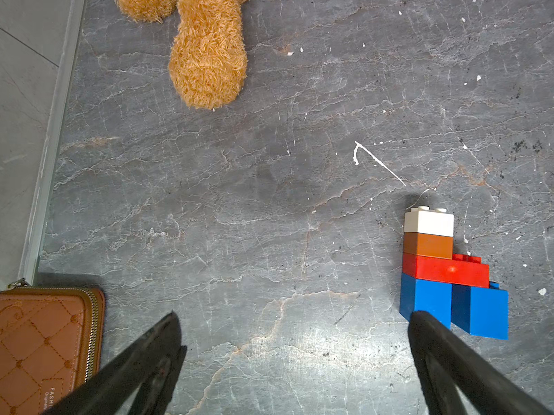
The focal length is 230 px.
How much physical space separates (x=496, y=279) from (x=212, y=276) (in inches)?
11.47

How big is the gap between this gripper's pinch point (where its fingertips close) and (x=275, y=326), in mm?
162

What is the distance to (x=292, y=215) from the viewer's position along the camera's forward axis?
251 mm

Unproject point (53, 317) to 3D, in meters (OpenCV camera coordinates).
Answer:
(-0.211, 0.098, 0.245)

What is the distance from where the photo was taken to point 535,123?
22.3 cm

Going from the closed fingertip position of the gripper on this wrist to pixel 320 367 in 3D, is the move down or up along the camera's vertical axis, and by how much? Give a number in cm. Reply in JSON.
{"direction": "down", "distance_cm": 10.2}

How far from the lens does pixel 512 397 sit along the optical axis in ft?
0.163

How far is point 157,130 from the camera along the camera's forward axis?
0.922 feet

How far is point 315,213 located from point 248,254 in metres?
0.082

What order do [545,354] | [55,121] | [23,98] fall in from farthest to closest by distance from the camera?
[23,98] > [55,121] > [545,354]

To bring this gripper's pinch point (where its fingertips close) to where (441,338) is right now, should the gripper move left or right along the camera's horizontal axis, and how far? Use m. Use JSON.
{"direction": "right", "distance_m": 0.047}

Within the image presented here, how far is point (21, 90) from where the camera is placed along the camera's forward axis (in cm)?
32.6

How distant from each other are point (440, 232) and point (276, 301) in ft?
0.556

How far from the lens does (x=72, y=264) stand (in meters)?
0.280

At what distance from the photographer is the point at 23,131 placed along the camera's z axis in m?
0.332

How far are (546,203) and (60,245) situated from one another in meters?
0.524

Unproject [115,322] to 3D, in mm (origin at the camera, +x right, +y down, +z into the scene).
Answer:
(-170, 114, 267)

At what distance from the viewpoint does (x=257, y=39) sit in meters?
0.274

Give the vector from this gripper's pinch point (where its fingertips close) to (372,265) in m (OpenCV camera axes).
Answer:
(0.090, 0.009, 0.138)

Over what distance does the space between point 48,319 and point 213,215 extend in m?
0.174

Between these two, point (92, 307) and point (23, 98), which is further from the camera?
point (23, 98)

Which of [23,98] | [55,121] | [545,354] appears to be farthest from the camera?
[23,98]

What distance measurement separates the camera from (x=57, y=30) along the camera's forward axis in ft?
1.173

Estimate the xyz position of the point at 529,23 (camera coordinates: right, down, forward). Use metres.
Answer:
(0.287, -0.197, 0.232)

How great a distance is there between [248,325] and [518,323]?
0.268m

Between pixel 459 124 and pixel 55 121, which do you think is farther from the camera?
pixel 55 121

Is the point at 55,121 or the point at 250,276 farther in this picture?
the point at 55,121
